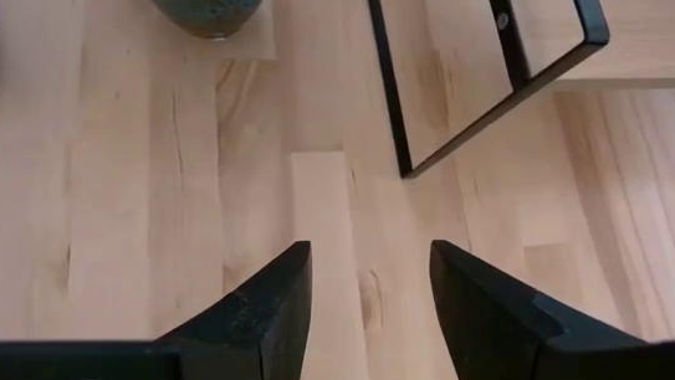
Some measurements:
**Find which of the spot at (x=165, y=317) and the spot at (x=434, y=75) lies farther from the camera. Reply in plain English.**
Between the spot at (x=165, y=317) and the spot at (x=434, y=75), the one lying at greater depth is the spot at (x=434, y=75).

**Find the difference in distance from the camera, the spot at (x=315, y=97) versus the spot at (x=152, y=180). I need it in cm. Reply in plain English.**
The distance from the camera to the spot at (x=315, y=97) minus the distance to the spot at (x=152, y=180) comes out to 4.4 centimetres.

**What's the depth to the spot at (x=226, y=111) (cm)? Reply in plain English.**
In camera coordinates, the spot at (x=226, y=111) has a depth of 29.4 centimetres.

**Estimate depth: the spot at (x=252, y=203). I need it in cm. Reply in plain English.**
The camera is separated from the spot at (x=252, y=203) by 28.1 centimetres.

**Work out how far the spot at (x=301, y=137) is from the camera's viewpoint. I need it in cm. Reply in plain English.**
The estimated depth of the spot at (x=301, y=137) from the camera is 30.2 centimetres.

